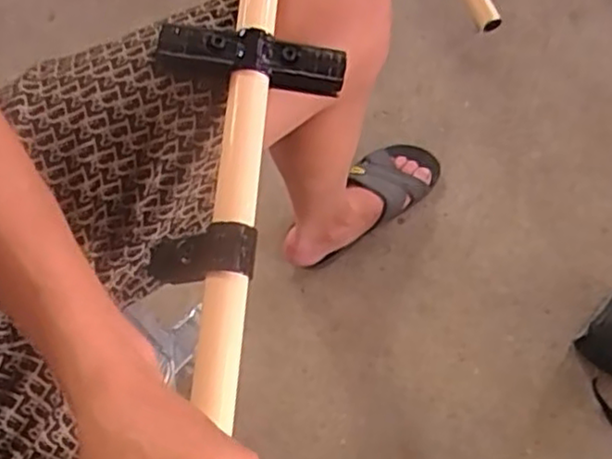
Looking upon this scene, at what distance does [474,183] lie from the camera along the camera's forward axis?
40.55 inches

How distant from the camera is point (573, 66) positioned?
109.0 cm

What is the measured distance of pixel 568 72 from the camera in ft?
3.57

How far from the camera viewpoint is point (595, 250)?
0.99 meters

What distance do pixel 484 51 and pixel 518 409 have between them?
536 millimetres

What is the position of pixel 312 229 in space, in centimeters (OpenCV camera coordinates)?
(0.7, -0.1, 87.9)

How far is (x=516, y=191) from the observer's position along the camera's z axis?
1029mm

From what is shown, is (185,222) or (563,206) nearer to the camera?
(185,222)

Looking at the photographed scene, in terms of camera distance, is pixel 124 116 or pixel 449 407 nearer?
pixel 124 116

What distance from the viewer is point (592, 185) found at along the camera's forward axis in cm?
102.6

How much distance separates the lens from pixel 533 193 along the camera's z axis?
1028 mm

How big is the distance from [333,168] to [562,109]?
0.56m

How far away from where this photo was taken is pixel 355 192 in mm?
926

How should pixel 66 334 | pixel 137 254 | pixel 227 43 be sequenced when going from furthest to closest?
1. pixel 137 254
2. pixel 227 43
3. pixel 66 334

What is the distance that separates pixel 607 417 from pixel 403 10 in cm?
63.2

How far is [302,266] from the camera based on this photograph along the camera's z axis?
0.93 m

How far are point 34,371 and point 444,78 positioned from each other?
2.635 ft

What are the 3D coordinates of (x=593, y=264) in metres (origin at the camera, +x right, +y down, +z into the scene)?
(0.395, 0.048, 0.982)

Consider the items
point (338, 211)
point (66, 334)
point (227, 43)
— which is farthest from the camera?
point (338, 211)

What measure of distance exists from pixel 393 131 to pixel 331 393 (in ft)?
1.27

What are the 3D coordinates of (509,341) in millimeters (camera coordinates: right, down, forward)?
(270, 150, 941)

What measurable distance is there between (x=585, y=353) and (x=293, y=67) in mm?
617

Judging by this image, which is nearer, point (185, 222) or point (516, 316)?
point (185, 222)
